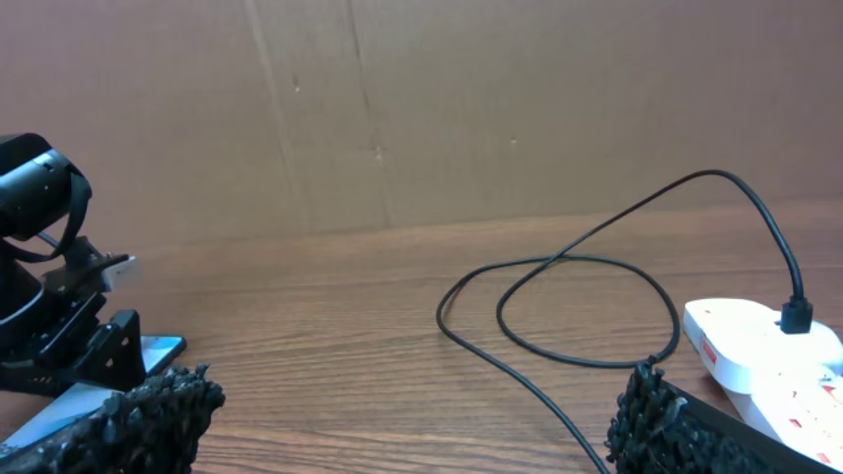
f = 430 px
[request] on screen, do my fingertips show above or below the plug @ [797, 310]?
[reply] below
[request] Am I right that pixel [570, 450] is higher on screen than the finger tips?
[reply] no
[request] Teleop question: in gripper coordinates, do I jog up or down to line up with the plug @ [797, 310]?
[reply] down
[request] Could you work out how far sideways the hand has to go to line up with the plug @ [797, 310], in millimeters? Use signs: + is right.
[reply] +241
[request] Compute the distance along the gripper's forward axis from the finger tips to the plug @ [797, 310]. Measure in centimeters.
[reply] 15.5
